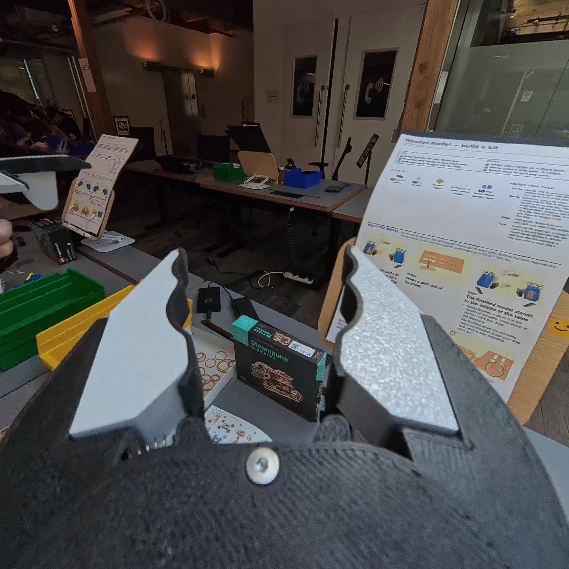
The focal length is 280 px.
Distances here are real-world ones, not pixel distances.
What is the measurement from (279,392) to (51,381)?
0.561 meters

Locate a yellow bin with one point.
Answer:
(77, 329)

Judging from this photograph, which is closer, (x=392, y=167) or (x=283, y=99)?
(x=392, y=167)

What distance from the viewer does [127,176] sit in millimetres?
4160

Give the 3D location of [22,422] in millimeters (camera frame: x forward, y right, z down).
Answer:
(59, -57, 30)

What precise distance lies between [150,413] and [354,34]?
5.129 meters

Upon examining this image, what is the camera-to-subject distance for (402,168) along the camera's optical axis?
51.1cm

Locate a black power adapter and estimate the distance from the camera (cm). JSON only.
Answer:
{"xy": [209, 299], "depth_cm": 86.5}

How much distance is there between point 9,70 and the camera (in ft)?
14.138

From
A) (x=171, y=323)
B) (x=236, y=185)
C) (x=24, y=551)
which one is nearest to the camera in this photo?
(x=24, y=551)

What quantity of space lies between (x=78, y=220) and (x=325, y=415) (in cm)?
125.2

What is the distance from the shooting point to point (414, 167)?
50.3 centimetres

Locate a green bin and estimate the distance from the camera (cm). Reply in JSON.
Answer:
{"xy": [23, 312], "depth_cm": 78.8}

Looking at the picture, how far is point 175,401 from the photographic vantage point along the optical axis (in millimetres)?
69

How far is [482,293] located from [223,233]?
2.667 m

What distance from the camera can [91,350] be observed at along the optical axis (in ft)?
0.246

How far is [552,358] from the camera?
1.371 feet

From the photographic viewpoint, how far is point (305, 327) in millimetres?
828

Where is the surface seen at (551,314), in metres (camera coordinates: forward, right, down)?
(0.411, 0.361, 0.038)

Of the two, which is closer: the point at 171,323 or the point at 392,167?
the point at 171,323
